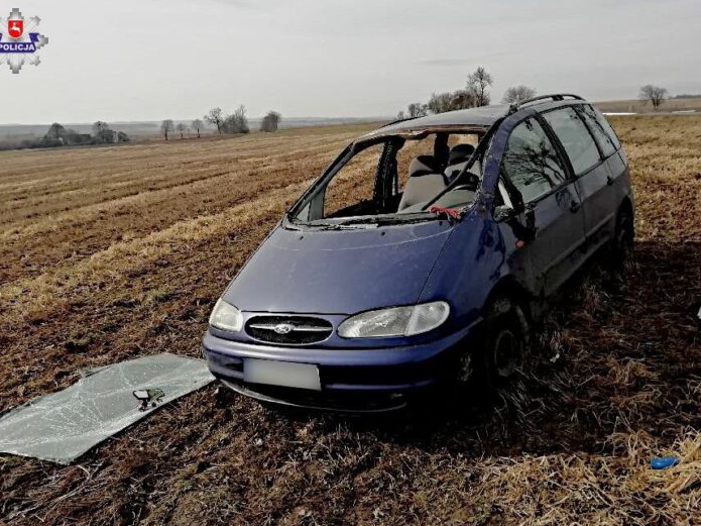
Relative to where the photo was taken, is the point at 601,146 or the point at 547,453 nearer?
the point at 547,453

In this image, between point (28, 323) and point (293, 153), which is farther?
point (293, 153)

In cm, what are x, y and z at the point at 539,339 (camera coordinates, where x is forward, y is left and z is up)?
(374, -127, -52)

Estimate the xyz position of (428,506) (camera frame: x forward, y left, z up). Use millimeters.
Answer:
(2532, -353, -1103)

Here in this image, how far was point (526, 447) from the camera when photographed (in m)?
2.81

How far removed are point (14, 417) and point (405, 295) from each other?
9.52 feet

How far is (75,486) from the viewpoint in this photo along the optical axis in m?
3.01

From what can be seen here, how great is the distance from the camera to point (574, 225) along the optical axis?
404 cm

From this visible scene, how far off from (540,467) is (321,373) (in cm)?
113

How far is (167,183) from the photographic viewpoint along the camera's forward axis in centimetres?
2236

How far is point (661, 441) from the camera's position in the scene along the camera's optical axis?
2.68 m

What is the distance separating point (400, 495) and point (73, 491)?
5.67 ft

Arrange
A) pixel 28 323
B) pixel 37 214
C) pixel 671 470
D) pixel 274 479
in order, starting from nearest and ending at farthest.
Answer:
pixel 671 470, pixel 274 479, pixel 28 323, pixel 37 214

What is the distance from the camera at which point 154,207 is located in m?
15.1

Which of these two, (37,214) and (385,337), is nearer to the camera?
(385,337)

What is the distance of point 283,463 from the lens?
299 cm

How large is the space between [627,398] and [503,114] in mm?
2068

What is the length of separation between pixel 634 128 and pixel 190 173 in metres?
22.1

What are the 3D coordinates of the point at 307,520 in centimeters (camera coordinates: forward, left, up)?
(255, 20, -117)

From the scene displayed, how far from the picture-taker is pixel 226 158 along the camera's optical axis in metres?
37.4

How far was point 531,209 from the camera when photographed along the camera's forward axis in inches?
140

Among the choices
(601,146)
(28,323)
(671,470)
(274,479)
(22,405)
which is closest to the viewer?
(671,470)

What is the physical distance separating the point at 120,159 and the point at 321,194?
51548 mm
